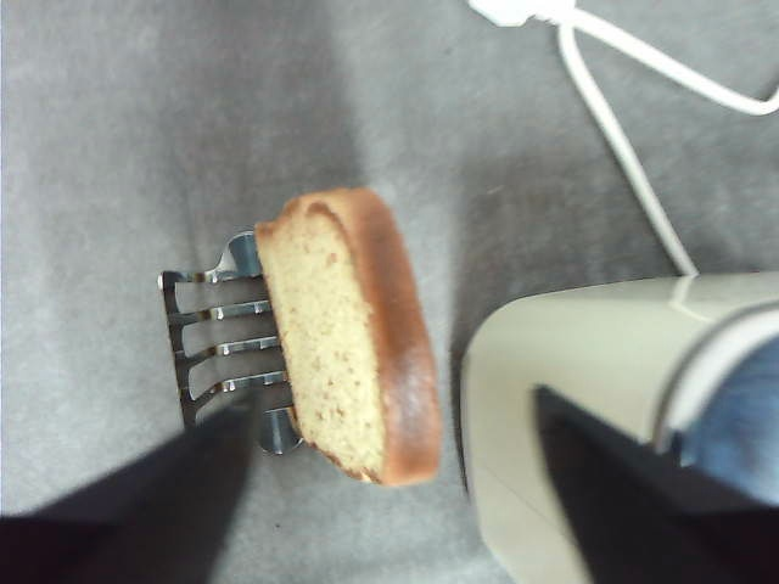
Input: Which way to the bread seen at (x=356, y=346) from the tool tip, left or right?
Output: left
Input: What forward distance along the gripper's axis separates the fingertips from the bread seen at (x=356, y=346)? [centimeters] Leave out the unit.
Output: 4.7
